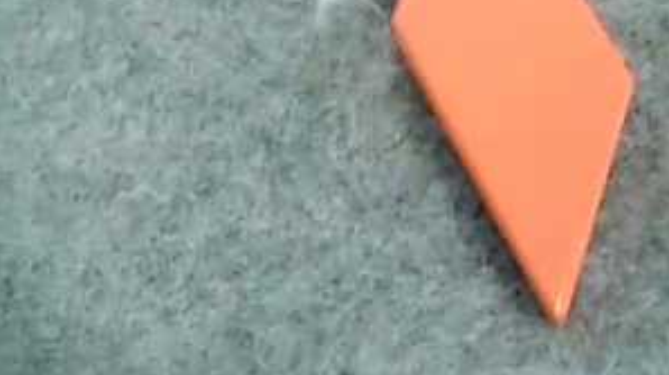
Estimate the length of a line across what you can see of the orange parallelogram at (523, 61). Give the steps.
True span ≈ 2.6 cm
Edges: (434, 112), (601, 19)
Span in pixels = √((601 - 434)² + (112 - 19)²) = 191 px
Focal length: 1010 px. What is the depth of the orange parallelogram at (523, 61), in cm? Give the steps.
Distance = focal length × true span / span in pixels = 1010 × 2.6 / 191 = 13.7 cm
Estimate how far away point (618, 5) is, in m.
0.145
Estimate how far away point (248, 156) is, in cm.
15.0
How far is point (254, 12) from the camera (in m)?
0.154
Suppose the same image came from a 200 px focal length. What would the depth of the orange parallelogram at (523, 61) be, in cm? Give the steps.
Distance = focal length × true span / span in pixels = 200 × 2.6 / 191 = 2.7 cm
